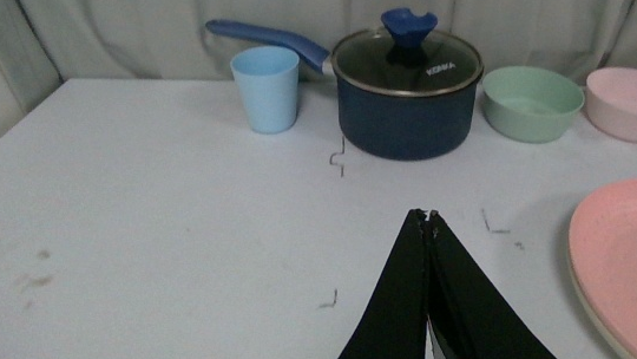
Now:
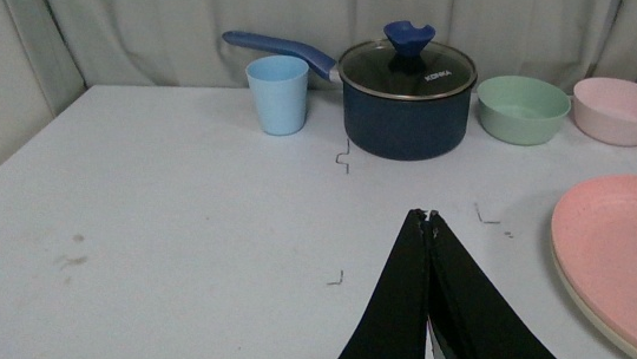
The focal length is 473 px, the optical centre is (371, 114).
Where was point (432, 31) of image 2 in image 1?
[434, 19]
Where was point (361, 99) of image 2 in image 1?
[356, 95]
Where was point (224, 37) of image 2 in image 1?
[208, 26]
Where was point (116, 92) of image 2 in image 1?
[93, 86]
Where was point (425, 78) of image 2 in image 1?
[426, 72]
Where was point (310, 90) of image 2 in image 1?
[302, 82]
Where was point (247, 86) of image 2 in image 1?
[233, 80]
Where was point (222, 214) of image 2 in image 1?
[204, 224]
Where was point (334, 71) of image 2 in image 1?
[327, 63]
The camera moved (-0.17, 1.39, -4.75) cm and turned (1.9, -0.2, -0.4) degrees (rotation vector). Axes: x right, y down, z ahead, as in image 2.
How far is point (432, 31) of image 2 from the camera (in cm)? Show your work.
Same point in image 1: (434, 19)
Lens distortion: small
Without the rotation = (434, 19) rotated by (-1.9, 0.2, 0.4) degrees = (436, 36)
Shift in y = 36 - 31 = 5 px, too small to triangulate
Estimated depth ≈ 56.2 cm
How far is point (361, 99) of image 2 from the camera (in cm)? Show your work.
Same point in image 1: (356, 95)
Lens distortion: small
Without the rotation = (356, 95) rotated by (-1.9, 0.2, 0.4) degrees = (358, 111)
Shift in y = 111 - 99 = 12 px
Pixels from centre = 111 - 114 = -3 px
Depth = (focal length · move down - pixels from centre · move ahead) / shift = (473 · 1.39 - (-3) · (-4.75)) / 12 = (657.47 - 14.25) / 12 = 643.22 / 12 = 53.6 cm
